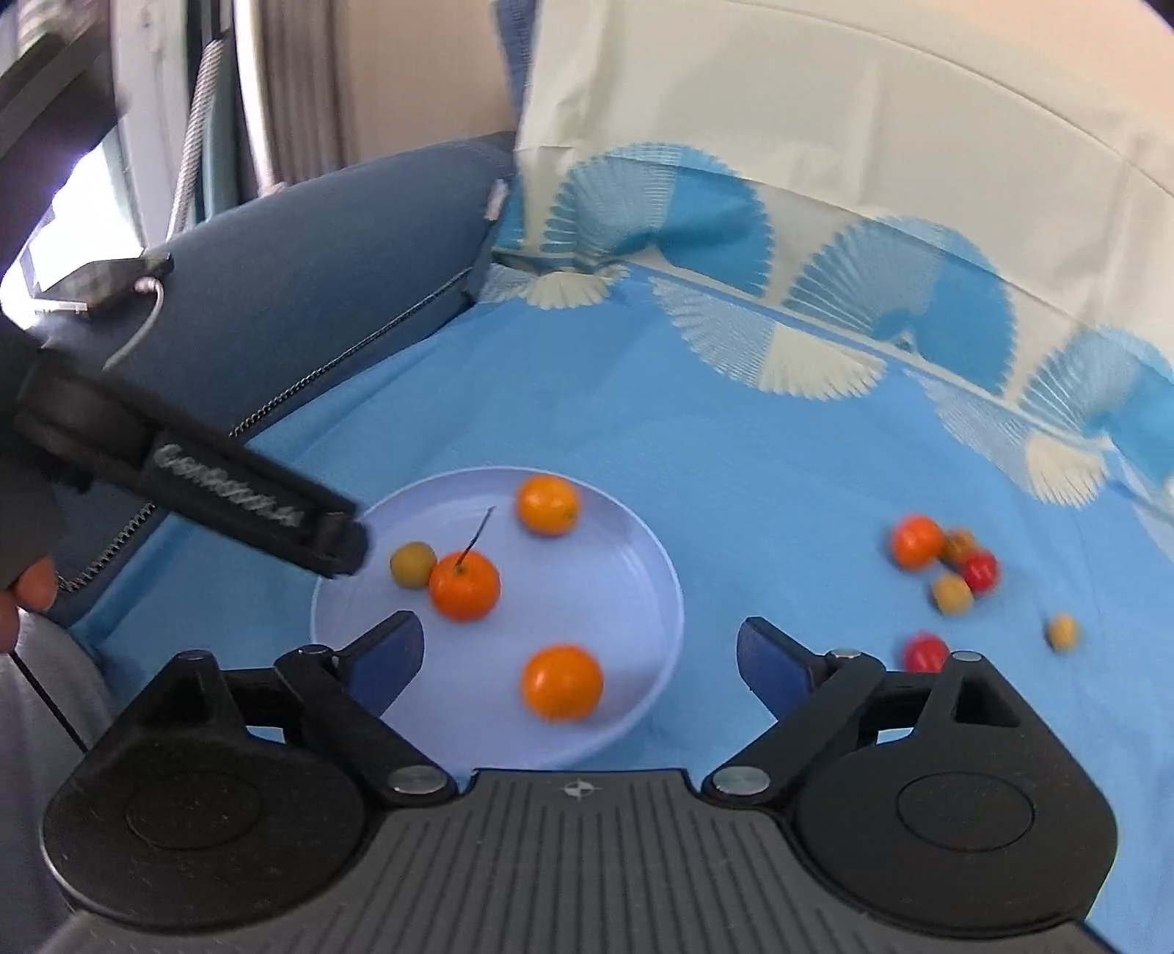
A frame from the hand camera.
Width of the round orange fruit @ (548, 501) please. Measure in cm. roughly 3.6 cm
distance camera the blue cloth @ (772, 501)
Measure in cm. roughly 35.7 cm
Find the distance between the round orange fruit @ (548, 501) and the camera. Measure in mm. roughly 310 mm
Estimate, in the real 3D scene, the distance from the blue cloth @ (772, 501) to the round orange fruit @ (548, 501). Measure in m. roughly 0.155 m
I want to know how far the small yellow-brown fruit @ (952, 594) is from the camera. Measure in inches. roughly 11.2 in
